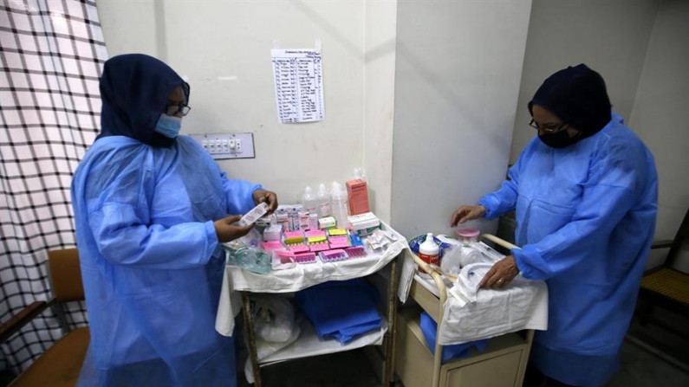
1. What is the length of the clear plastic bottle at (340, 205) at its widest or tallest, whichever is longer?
19.4 centimetres
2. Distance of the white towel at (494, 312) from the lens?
102.9 centimetres
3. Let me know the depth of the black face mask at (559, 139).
106.2 centimetres
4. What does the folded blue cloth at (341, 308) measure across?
31.1 centimetres
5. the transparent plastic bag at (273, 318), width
19.0 centimetres
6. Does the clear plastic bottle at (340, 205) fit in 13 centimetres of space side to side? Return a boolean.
true
